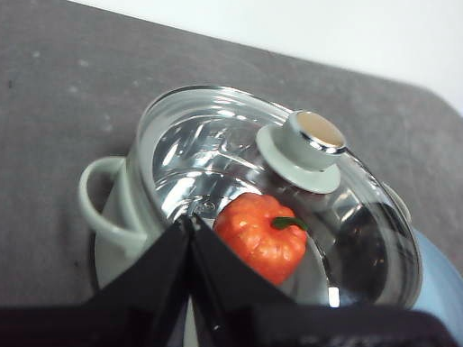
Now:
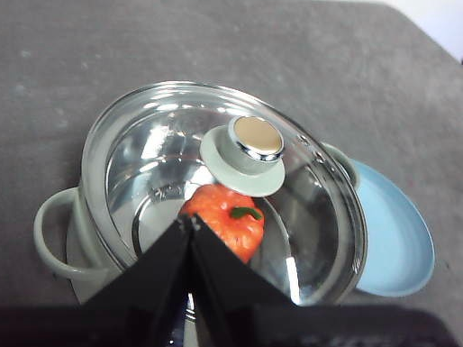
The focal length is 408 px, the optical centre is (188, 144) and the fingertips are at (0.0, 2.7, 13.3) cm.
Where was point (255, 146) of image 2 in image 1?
[317, 137]
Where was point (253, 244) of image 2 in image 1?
[294, 258]
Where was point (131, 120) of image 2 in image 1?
[186, 114]
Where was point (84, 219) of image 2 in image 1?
[129, 184]
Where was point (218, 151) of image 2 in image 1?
[275, 145]
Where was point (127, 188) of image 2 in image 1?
[170, 185]
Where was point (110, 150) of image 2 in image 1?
[162, 137]
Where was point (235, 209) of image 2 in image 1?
[278, 219]
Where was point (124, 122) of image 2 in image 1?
[179, 115]
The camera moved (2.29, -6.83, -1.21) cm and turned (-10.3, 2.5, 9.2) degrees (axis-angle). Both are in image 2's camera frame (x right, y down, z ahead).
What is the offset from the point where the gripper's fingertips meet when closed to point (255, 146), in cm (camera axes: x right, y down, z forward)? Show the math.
Same point in image 1: (317, 137)
Lens distortion: small
With the camera's turn undone = (317, 137) rotated by (10.3, -2.5, -9.2) degrees = (292, 44)
Parallax in y = 44 - 146 = -102 px
Pixels from centre = 44 - 144 = -100 px
Depth = (focal length * move down - pixels from centre * move ahead) / parallax = (408 * (-6.83) - (-100) * (-1.21)) / (-102) = (-2786.64 - 121) / (-102) = -2907.64 / (-102) = 28.5 cm
Right of the camera = (x - centre x) * depth / focal length = (255 - 188) * 28.5 / 408 = 4.7 cm
Down from the camera = (y - centre y) * depth / focal length = (146 - 144) * 28.5 / 408 = 0.1 cm
From the fingertips = (right, down, depth) - fingertips = (4.7, 0.1, 28.5) - (0.0, 2.7, 13.3) = (4.7, -2.6, 15.2) cm
Between the fingers? no
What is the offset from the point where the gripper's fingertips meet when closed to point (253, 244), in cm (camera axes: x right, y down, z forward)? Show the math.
Same point in image 1: (294, 258)
Lens distortion: small
With the camera's turn undone = (294, 258) rotated by (10.3, -2.5, -9.2) degrees = (283, 165)
Parallax in y = 165 - 244 = -79 px
Pixels from centre = 165 - 144 = 21 px
Depth = (focal length * move down - pixels from centre * move ahead) / parallax = (408 * (-6.83) - 21 * (-1.21)) / (-79) = (-2786.64 - (-25.41)) / (-79) = -2761.23 / (-79) = 35.0 cm
Right of the camera = (x - centre x) * depth / focal length = (253 - 188) * 35.0 / 408 = 5.6 cm
Down from the camera = (y - centre y) * depth / focal length = (244 - 144) * 35.0 / 408 = 8.6 cm
From the fingertips = (right, down, depth) - fingertips = (5.6, 8.6, 35.0) - (0.0, 2.7, 13.3) = (5.6, 5.9, 21.7) cm
Between the fingers? no
